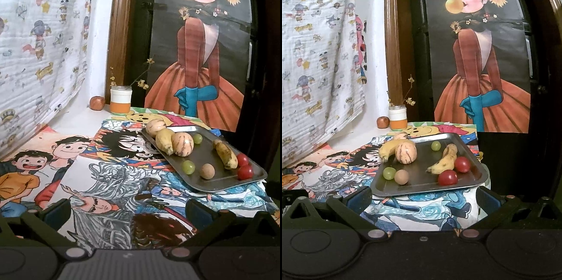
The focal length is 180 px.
what is distance of the striped pale melon near column 182, row 144 to the camera
Report lengths in mm.
362
Can you measure the striped pale melon near column 182, row 144 to the reddish-brown fruit near column 97, row 103 (mm)?
449
Camera distance of the grey metal tray near column 206, row 155 (mm)?
390
